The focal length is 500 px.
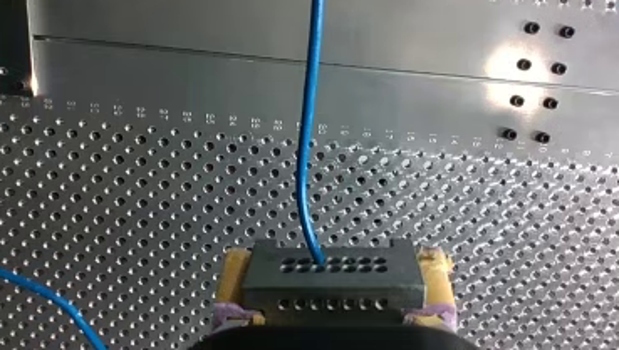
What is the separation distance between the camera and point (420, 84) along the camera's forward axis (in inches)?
17.50

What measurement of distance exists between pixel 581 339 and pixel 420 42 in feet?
1.14

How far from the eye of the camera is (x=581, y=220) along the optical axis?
1.558 ft

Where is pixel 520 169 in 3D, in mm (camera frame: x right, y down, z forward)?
(196, -5, 463)

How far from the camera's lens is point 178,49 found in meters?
0.44

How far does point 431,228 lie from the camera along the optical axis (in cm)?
48.1

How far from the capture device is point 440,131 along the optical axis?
0.46 m

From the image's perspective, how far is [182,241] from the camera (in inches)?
19.32

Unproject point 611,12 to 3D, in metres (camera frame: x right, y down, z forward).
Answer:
(0.255, -0.137, 0.423)

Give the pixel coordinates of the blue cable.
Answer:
(307, 146)

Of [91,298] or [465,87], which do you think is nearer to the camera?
[465,87]

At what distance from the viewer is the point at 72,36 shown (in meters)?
0.44

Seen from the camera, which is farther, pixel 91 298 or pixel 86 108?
pixel 91 298

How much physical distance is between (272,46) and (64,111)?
194 mm

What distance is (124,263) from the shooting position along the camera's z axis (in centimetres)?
49.8

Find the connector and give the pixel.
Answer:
(332, 282)

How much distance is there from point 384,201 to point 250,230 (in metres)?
0.13

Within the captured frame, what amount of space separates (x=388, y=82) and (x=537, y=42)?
5.15 inches
